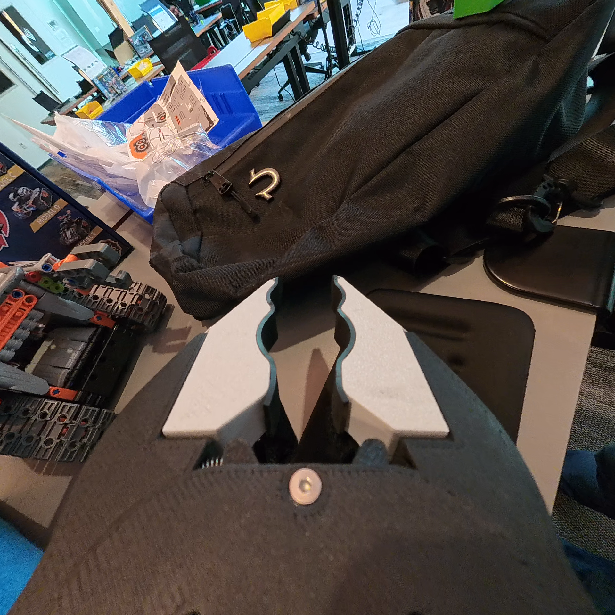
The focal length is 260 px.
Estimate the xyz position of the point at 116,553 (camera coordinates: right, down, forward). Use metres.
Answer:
(-0.031, 0.039, 0.041)

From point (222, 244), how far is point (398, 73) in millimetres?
195

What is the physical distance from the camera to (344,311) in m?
0.105

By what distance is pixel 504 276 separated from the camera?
0.175 meters

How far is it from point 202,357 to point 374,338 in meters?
0.058

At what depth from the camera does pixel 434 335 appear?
0.154 meters

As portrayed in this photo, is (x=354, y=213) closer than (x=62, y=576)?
No

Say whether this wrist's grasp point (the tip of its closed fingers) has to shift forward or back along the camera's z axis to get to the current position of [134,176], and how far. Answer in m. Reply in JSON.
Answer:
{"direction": "forward", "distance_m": 0.162}

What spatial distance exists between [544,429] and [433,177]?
0.497 ft

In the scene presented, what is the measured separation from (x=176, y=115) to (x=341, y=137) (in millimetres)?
329

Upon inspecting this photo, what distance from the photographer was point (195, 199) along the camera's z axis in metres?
0.249

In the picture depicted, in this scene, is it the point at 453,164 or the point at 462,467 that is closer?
the point at 462,467

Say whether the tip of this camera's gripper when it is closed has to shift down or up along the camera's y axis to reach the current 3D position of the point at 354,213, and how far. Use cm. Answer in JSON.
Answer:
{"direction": "up", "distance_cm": 4.6}

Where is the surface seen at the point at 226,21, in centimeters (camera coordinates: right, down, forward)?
(-104.8, -369.5, 333.1)

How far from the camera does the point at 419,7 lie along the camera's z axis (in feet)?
3.795

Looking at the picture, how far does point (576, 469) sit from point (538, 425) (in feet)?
2.945

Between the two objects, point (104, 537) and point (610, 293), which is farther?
point (610, 293)

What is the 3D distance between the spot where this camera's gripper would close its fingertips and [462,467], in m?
0.113

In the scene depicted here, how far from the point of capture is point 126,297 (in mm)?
246

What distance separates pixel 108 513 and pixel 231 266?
150 millimetres

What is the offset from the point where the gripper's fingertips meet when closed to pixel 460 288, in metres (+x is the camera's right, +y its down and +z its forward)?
(0.110, 0.001, 0.035)

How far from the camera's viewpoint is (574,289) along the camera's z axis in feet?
0.513

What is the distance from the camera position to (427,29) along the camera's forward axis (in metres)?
0.198

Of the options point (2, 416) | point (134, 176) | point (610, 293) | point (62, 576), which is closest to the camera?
point (62, 576)

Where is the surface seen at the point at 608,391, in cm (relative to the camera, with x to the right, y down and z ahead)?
(107.4, 30.1, 92.0)

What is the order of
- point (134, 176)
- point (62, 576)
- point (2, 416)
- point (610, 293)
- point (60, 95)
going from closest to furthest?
point (62, 576)
point (610, 293)
point (2, 416)
point (134, 176)
point (60, 95)

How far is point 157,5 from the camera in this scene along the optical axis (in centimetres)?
349.6
